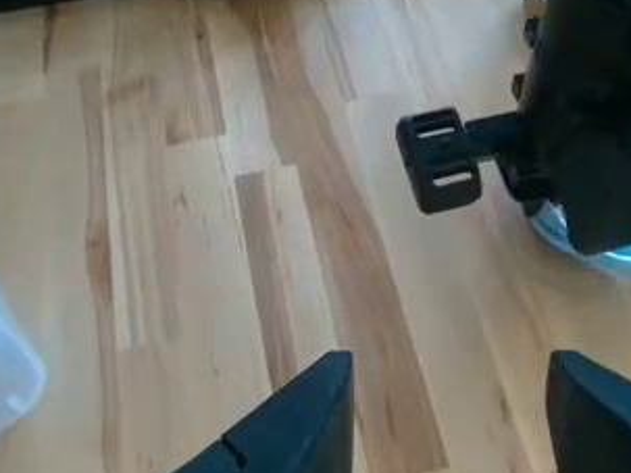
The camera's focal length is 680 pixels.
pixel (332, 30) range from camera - 22.0 in
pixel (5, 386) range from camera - 15.3 in
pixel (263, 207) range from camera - 18.6 in
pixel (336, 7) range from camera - 22.6 in
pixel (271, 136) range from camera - 19.9 in
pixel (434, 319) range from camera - 16.3 in
